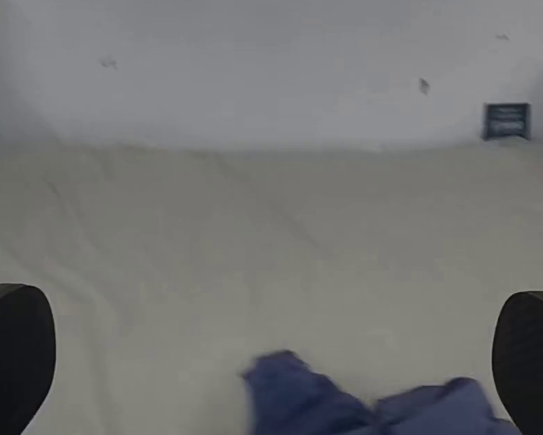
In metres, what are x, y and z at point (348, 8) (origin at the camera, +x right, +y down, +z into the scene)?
(0.220, -0.575, 0.979)

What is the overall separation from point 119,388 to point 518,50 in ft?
4.327

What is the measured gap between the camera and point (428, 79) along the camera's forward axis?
1.069 meters

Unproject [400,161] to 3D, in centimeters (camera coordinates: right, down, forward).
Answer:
(34.4, -13.7, 100.9)

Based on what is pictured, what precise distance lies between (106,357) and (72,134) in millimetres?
976

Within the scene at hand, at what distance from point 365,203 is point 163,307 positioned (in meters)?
0.462

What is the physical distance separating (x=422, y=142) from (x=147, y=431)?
3.574ft

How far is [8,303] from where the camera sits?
0.075 metres

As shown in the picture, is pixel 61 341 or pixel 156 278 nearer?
pixel 61 341

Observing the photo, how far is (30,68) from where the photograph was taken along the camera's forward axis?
1.097 m

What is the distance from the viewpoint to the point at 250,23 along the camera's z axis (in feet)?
3.312

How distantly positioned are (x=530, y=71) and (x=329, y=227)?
0.913m

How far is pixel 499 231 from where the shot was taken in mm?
663

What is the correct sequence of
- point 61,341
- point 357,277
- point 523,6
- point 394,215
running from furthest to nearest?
point 523,6, point 394,215, point 357,277, point 61,341

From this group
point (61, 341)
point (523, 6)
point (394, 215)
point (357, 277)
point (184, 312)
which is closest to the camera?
point (61, 341)

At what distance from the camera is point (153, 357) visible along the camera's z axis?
0.462m

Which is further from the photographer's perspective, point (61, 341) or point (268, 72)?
point (268, 72)

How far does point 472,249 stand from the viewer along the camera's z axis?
62.9cm

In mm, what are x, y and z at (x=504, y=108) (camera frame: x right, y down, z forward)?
(757, -307, 1097)

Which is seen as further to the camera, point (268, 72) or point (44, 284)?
point (268, 72)

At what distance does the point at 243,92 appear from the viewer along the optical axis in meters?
1.106

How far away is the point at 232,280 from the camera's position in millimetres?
604

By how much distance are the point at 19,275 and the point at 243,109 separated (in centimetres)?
78.0
